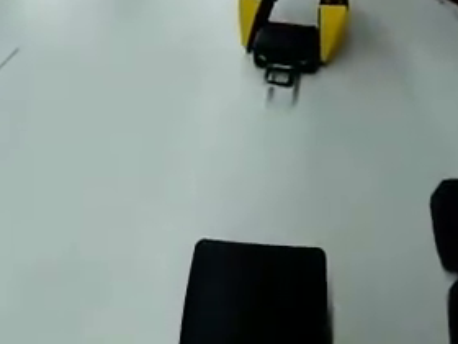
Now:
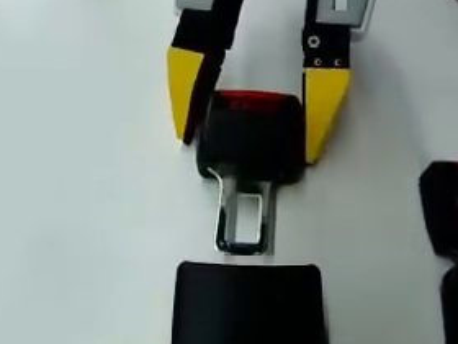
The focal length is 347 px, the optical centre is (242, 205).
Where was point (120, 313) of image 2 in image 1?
[132, 304]
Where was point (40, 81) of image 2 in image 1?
[74, 90]
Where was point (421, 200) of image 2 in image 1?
[431, 219]
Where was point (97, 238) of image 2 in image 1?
[117, 234]
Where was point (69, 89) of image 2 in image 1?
[102, 99]
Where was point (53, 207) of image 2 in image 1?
[77, 203]
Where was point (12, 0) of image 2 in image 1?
[50, 15]
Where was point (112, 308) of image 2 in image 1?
[124, 299]
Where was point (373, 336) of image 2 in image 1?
out of view
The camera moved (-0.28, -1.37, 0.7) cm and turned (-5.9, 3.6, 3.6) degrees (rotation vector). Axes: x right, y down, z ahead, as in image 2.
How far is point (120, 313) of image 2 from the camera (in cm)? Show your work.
Same point in image 1: (132, 304)
Lens distortion: too large to triangulate
Estimated depth ≈ 13.5 cm
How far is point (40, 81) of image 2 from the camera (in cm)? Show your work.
Same point in image 1: (74, 90)
Lens distortion: too large to triangulate
Estimated depth ≈ 22.3 cm
